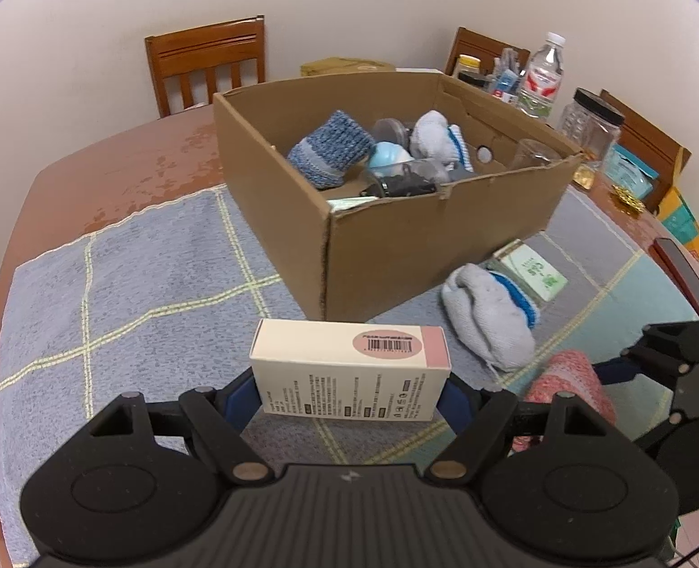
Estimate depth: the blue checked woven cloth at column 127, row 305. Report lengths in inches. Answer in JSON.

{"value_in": 8.8}

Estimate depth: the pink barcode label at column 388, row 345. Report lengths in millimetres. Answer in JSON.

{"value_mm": 127}

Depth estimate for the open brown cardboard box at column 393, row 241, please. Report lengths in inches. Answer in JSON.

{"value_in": 7.0}

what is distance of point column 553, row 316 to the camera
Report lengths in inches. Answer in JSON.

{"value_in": 10.0}

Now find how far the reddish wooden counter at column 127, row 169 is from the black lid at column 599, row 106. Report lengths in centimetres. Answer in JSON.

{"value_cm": 67.6}

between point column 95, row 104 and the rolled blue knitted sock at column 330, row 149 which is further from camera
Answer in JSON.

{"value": "point column 95, row 104"}

